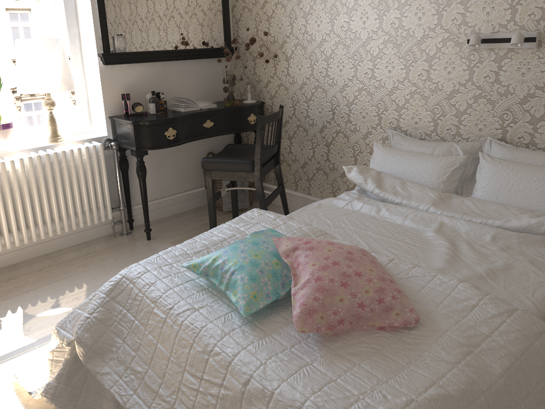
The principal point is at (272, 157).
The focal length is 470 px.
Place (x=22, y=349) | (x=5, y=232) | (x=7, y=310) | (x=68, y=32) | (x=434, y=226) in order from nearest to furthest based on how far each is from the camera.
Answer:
(x=434, y=226) → (x=22, y=349) → (x=7, y=310) → (x=5, y=232) → (x=68, y=32)

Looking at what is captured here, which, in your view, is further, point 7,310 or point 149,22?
point 149,22

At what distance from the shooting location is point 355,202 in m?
2.24

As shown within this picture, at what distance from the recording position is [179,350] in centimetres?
136

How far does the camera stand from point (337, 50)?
9.91 ft

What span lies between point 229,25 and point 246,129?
878mm

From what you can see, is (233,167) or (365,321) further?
(233,167)

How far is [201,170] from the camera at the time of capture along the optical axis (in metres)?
3.77

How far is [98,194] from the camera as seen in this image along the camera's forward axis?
10.0 ft

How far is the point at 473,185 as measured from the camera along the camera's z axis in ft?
7.67

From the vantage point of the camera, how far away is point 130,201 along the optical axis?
333 cm

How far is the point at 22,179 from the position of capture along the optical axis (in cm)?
273

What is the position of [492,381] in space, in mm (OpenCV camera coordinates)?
(511, 520, 1091)

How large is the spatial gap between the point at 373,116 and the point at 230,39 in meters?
1.45

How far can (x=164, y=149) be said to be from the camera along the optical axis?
11.5 ft

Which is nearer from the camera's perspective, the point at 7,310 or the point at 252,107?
the point at 7,310

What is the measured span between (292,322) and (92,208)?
2.12 metres

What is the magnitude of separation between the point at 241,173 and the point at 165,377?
1.59 metres

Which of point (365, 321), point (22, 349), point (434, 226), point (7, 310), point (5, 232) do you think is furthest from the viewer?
point (5, 232)

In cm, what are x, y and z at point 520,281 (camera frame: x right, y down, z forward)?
(81, 41, 153)

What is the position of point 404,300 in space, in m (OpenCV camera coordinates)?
(0.36, 0.39, 1.28)

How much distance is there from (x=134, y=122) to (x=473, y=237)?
205cm

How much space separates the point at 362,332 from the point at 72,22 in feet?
9.32
